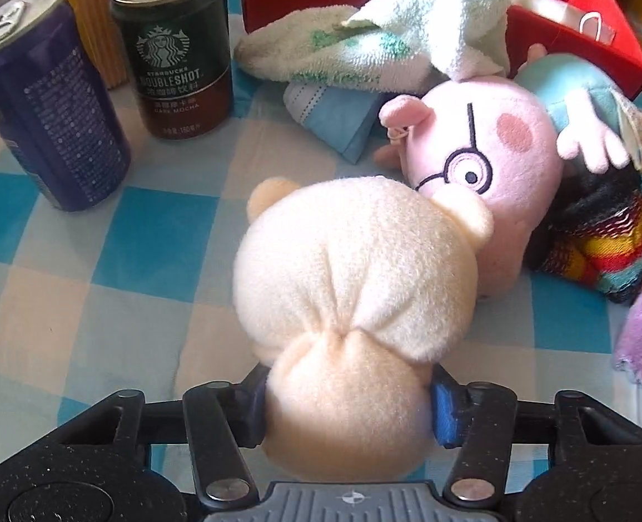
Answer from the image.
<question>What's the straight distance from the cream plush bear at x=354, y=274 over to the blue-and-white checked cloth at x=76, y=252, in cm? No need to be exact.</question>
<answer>I get 15 cm.</answer>
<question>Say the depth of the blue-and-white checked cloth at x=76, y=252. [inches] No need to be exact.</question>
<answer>It's 7 in away.</answer>
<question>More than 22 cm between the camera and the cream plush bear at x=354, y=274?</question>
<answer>no</answer>
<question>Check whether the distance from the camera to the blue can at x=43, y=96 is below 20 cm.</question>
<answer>yes</answer>
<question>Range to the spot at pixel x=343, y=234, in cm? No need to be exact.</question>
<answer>Estimated at 11 cm.</answer>
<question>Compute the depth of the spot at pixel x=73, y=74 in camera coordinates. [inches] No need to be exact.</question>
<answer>I'd say 5 in.</answer>
